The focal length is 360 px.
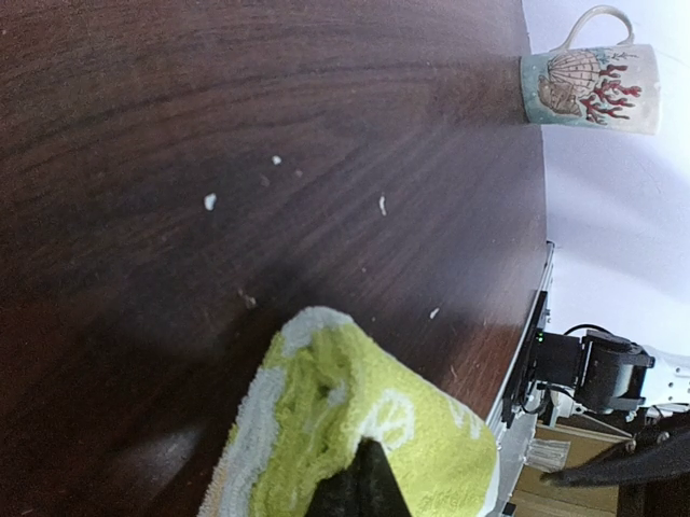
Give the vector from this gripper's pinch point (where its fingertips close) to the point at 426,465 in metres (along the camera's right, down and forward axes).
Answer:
(0.022, 0.009, 0.009)

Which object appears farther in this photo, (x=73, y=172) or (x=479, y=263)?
(x=479, y=263)

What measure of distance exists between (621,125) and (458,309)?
0.849 feet

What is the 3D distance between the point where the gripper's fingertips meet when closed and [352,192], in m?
0.08

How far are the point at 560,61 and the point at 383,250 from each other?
29.9 cm

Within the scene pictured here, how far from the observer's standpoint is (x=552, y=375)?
0.37 meters

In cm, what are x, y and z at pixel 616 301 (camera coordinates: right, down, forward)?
(47.1, 5.7, 53.5)

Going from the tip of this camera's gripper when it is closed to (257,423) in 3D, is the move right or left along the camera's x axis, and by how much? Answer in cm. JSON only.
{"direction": "left", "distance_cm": 2.4}

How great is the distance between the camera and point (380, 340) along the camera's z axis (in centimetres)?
13.3

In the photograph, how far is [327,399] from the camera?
76 millimetres

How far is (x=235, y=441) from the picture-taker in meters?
0.08

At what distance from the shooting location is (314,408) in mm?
77

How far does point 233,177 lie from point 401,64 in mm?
90

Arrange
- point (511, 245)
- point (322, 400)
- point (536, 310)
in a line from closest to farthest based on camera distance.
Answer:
1. point (322, 400)
2. point (511, 245)
3. point (536, 310)

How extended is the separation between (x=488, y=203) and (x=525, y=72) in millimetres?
179

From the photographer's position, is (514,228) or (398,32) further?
(514,228)

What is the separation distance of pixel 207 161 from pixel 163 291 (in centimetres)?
2.9

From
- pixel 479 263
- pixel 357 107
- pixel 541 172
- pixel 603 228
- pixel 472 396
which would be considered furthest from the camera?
pixel 603 228

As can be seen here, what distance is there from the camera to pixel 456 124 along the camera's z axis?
171 millimetres

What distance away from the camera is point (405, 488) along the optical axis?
0.315 ft

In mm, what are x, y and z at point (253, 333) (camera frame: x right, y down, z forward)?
(-25, 16, 86)

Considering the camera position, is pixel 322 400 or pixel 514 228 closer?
pixel 322 400

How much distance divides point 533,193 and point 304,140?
0.35 meters

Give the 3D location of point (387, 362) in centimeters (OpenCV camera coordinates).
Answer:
(0.8, 2.2, 8.3)

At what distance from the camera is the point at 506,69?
25.3 cm

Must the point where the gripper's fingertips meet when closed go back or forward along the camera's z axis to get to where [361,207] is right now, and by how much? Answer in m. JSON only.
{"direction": "forward", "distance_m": 0.022}

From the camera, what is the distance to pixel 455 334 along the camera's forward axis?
0.649 feet
